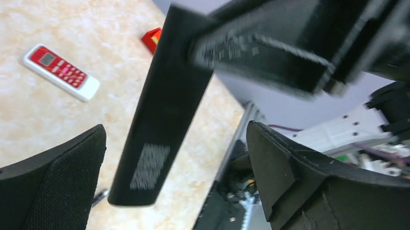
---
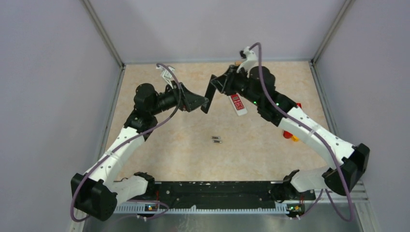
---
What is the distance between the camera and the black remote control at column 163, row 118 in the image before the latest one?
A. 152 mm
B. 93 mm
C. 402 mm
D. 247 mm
A
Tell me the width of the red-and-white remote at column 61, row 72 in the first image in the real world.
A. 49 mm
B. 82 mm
A
